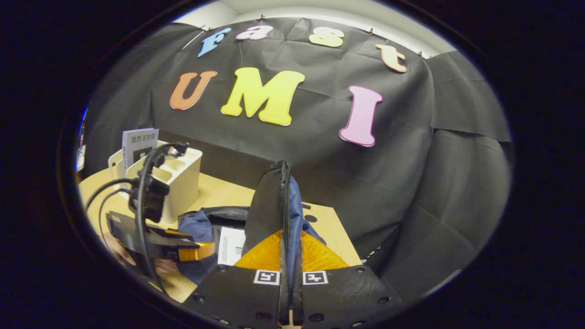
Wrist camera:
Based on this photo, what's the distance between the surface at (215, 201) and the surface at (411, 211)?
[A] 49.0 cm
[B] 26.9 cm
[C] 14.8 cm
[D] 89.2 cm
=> D
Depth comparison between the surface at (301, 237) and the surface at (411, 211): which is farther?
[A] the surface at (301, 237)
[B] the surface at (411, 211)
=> B
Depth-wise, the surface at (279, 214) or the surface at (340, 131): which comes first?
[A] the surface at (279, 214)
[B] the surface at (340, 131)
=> A
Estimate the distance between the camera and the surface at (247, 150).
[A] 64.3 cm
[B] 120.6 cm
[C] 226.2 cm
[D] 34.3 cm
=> A
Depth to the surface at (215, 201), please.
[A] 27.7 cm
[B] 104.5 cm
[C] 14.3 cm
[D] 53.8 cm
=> D
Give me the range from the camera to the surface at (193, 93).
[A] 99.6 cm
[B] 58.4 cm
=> B
